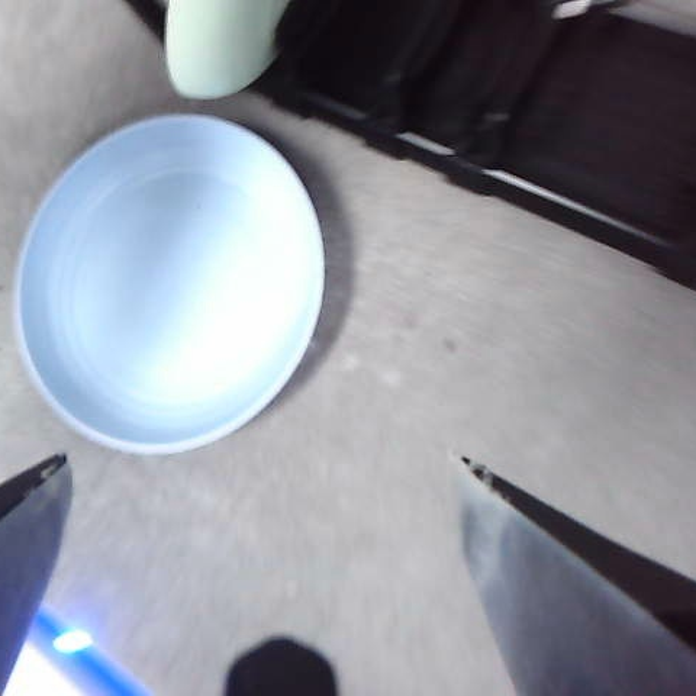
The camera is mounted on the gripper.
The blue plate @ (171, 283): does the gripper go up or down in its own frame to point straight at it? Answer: down
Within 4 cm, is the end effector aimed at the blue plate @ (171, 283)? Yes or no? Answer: no
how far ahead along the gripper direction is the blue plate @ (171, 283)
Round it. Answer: approximately 28 cm
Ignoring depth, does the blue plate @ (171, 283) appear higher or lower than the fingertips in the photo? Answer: higher
